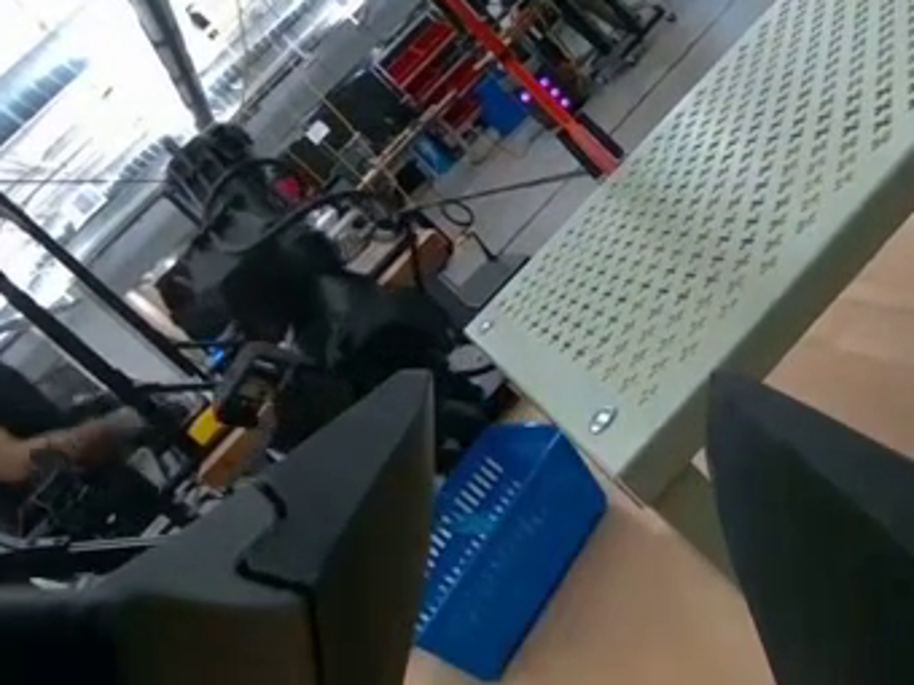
**Please tell me the depth of the blue basket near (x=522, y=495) as seen from the camera. Give it in centimetres.**
48.5

**From the gripper's perspective, how far above or below its aim is the blue basket (centimetres)? Positive means up.**
-23.8

